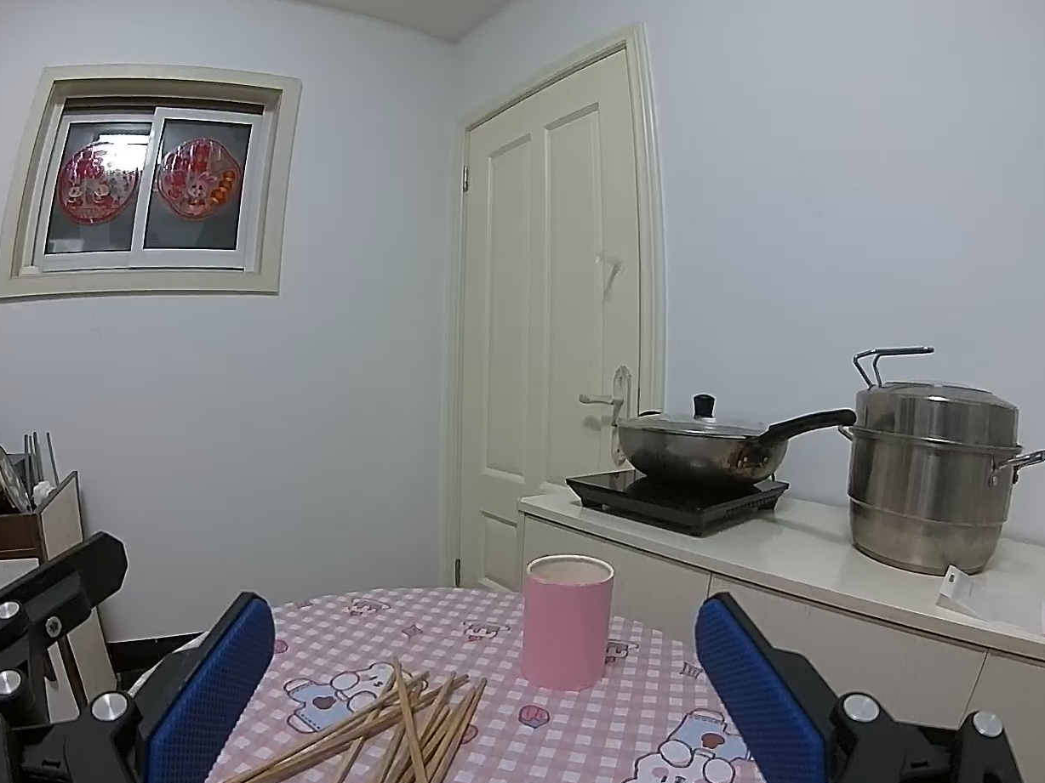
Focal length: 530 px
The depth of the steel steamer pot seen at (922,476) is 476 millimetres.
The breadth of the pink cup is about 75 millimetres.
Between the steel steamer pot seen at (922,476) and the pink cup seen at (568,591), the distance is 475 millimetres.
